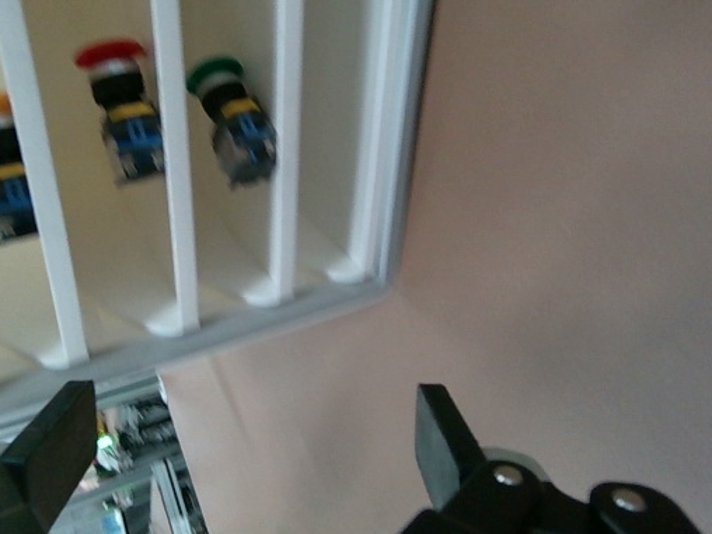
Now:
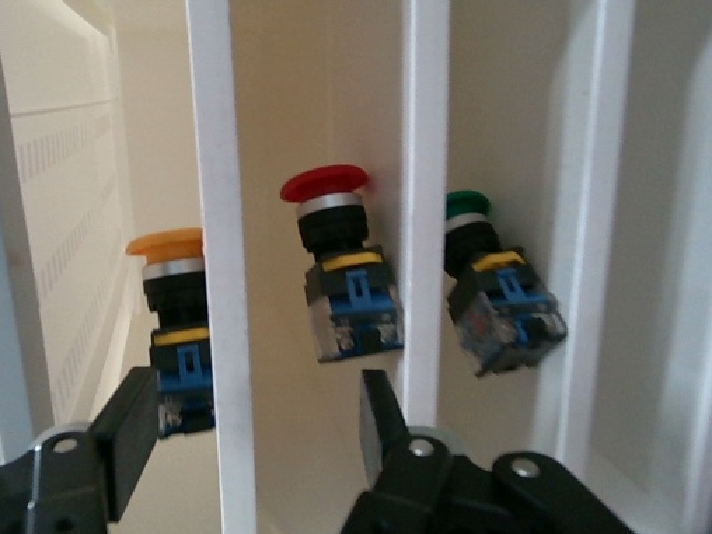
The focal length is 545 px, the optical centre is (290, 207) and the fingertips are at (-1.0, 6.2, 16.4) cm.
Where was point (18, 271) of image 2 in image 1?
out of view
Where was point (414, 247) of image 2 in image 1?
[165, 107]
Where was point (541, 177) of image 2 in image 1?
[268, 47]
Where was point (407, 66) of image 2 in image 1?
out of view
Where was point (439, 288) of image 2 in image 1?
[186, 134]
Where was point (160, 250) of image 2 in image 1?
out of view
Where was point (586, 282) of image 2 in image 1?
[286, 119]
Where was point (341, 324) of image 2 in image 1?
[126, 158]
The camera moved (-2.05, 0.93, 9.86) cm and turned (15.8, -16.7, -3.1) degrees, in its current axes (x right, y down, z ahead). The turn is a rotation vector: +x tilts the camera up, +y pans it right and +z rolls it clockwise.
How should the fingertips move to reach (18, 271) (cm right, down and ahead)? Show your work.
Match in image 1: out of view, so can't triangulate
Estimated depth ≈ 15.6 cm
Right of the camera = (x − centre x) × depth / focal length = (18 − 290) × 15.6 / 545 = -7.8 cm
Down from the camera = (y − centre y) × depth / focal length = (271 − 207) × 15.6 / 545 = 1.8 cm
Offset = (right, down, depth) − fingertips = (-7.8, 1.8, 15.6) − (-1.0, 6.2, 16.4) = (-6.8, -4.4, -0.8) cm
Between the fingers? no
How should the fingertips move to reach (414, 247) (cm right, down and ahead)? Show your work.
Match in image 1: (165, 107)
Lens distortion: small
Without the rotation = (165, 107) rotated by (-15.8, 16.7, 3.1) degrees = (329, 258)
Shift in x = 329 − 414 = -85 px
Pixels from centre = 329 − 290 = 39 px
Depth = (focal length × move right − pixels from centre × move ahead) / shift = (545 × (-2.05) − 39 × 9.86) / (-85) = (-1117.25 − 384.54) / (-85) = -1501.79 / (-85) = 17.7 cm
Right of the camera = (x − centre x) × depth / focal length = (414 − 290) × 17.7 / 545 = 4.0 cm
Down from the camera = (y − centre y) × depth / focal length = (247 − 207) × 17.7 / 545 = 1.3 cm
Offset = (right, down, depth) − fingertips = (4.0, 1.3, 17.7) − (-1.0, 6.2, 16.4) = (5.0, -4.9, 1.3) cm
Between the fingers? no
